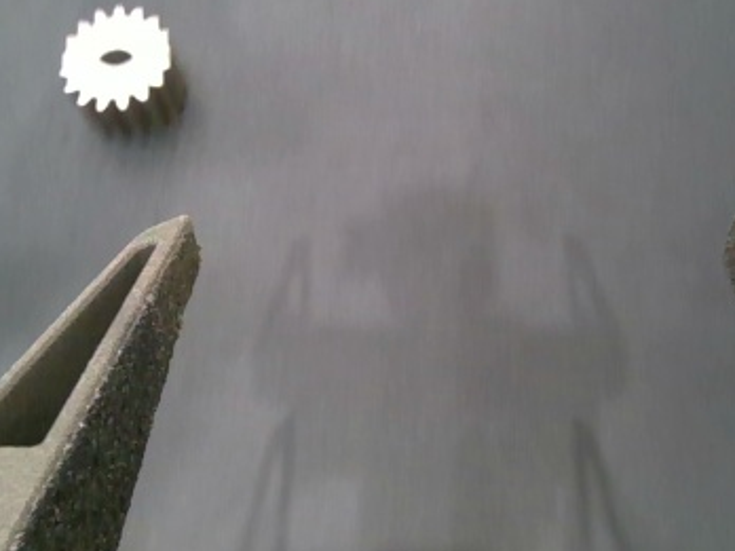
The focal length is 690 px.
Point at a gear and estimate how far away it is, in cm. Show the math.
Location: (119, 66)
Edge pixels: (102, 12), (137, 129)
Size in the image = sqrt((137 - 102)^2 + (129 - 12)^2) = 122 px
True size ≈ 4.7 cm
Depth = focal length * true size / size in the image = 690 * 4.7 / 122 = 26.6 cm
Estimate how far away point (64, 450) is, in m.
0.076
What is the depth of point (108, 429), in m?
0.086
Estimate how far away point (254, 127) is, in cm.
28.2
